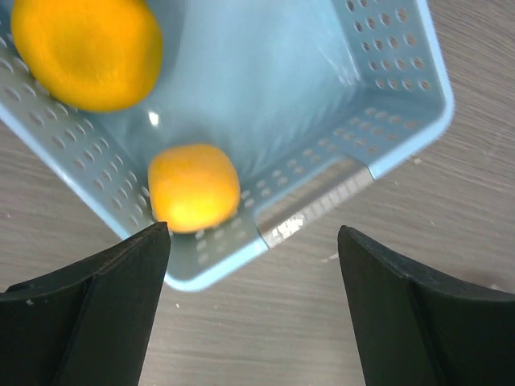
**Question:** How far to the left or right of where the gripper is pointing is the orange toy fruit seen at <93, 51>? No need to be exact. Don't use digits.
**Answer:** eighty-one millimetres left

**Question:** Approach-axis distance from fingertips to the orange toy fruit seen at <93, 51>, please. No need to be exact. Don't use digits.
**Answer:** seventy-three millimetres

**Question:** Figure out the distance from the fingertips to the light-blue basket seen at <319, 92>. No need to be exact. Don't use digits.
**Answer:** one hundred fifty-one millimetres

